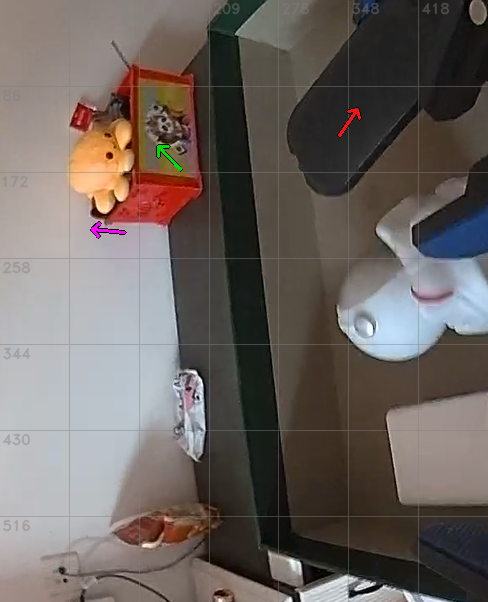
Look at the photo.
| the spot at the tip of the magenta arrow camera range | 117 cm |
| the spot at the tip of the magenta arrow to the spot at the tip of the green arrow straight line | 26 cm |
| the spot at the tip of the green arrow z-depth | 106 cm |
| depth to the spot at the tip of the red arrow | 16 cm |
